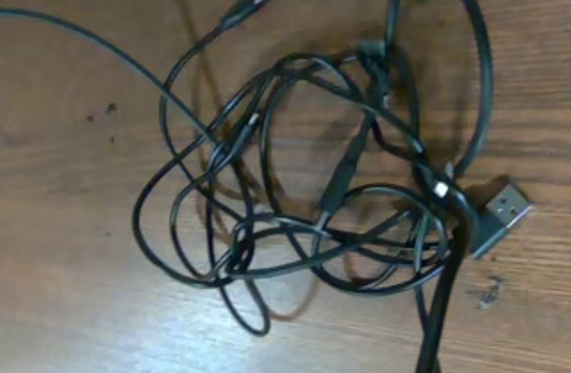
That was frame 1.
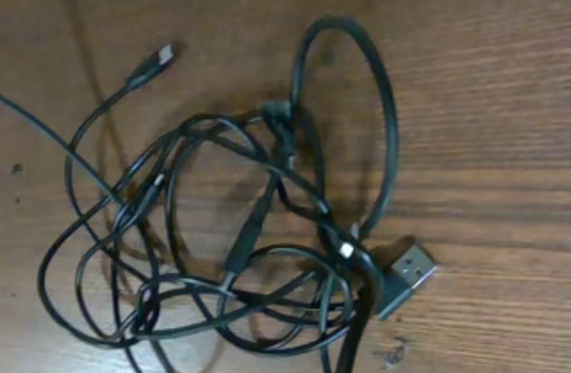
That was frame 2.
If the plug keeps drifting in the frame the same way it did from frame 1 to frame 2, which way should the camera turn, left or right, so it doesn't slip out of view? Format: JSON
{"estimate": "left"}
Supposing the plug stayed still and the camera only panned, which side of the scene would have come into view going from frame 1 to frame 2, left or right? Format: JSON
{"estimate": "right"}
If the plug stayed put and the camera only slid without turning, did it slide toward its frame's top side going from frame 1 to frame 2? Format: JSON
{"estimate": "yes"}
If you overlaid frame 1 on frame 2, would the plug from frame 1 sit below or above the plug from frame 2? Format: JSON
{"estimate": "above"}
